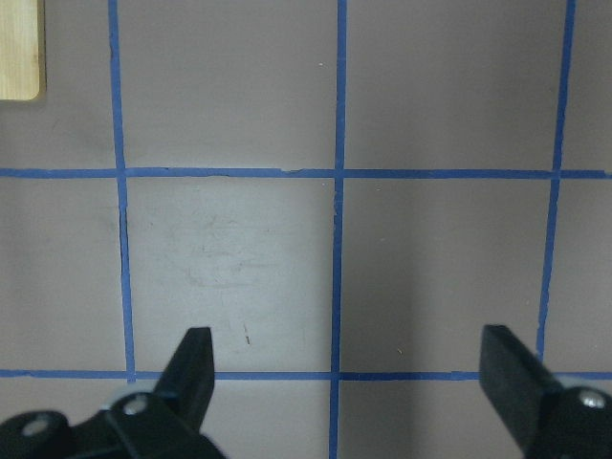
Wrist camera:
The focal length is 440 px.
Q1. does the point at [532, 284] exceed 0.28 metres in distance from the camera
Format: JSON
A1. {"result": true}

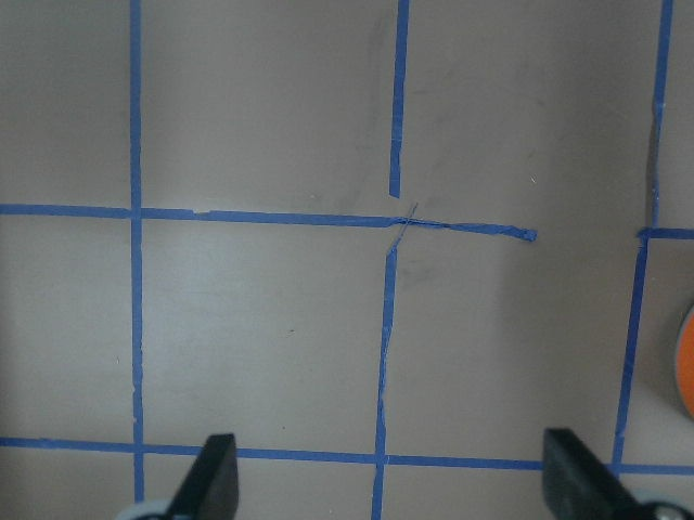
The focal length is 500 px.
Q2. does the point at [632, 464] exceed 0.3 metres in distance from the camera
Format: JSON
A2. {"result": true}

